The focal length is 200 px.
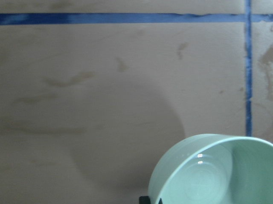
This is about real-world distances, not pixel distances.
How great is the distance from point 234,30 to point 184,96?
10.2 cm

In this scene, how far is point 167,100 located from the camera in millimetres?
223

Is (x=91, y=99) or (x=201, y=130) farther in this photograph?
(x=201, y=130)

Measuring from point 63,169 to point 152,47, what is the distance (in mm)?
156

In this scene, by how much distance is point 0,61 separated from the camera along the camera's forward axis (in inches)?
6.90

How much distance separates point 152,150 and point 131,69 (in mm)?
94

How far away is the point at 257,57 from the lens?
25.1 centimetres

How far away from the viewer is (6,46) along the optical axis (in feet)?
0.575

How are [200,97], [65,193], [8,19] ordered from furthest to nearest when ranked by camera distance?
[200,97] → [65,193] → [8,19]

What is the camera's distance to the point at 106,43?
0.199m

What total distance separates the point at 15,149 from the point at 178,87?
0.178m

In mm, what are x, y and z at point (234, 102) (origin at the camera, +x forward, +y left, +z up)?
(246, -121, 1)

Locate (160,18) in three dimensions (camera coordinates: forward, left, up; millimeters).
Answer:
(212, -25, 91)

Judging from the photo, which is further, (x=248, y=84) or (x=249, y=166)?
(x=248, y=84)

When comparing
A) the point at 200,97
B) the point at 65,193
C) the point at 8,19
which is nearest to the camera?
the point at 8,19

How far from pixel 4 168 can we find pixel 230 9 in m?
0.296

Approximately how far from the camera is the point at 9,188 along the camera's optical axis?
18.7 centimetres

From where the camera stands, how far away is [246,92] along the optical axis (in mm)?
250

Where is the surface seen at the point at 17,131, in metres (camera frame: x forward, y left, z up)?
(0.184, 0.111, -0.026)

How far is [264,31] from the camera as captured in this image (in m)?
0.251

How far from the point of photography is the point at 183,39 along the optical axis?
8.71 inches

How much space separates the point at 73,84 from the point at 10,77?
2.14 inches

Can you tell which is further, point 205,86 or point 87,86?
point 205,86
